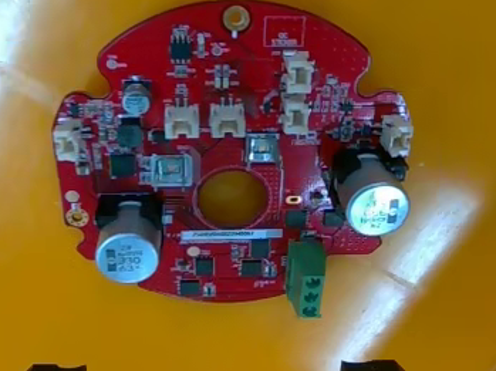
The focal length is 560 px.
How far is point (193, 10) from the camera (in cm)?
12.9
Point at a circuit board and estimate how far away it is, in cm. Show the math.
Position in the image: (280, 98)
Endpoints: (57, 171), (410, 129)
Apparent span = sqrt((410 - 57)**2 + (171 - 129)**2) = 355 px
True span ~ 9.0 cm
Distance from the camera = focal length * true span / apparent span = 560 * 9.0 / 355 = 14.2 cm
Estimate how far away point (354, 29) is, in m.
0.148
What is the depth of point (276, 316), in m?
0.174
